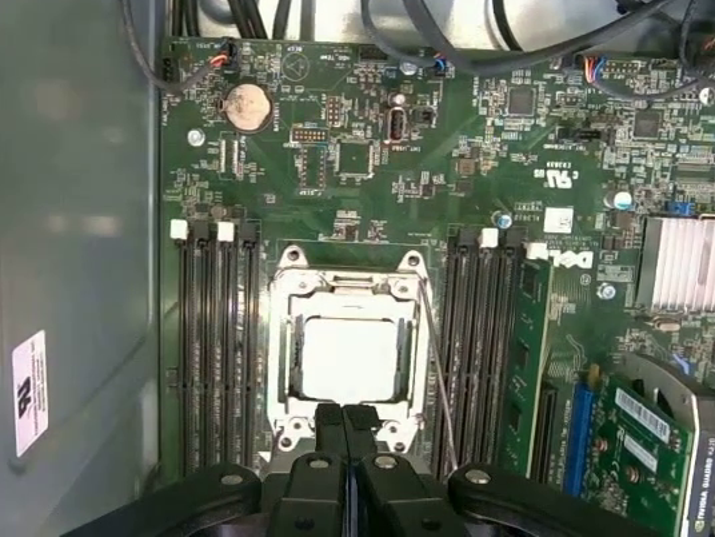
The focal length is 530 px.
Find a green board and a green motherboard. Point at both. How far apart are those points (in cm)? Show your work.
Green board: at (532, 146), depth ≈ 24.2 cm
Green motherboard: at (523, 179), depth ≈ 24.5 cm
Gap in the image plane ≈ 1.6 cm
Depth gap = 24.5 − 24.2 = 0.3 cm
Total distance = √(gap in the image plane² + depth gap²) = √(1.6² + 0.3²) = 1.6 cm
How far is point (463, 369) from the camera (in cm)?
25.5
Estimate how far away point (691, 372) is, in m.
0.257
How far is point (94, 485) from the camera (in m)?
0.197
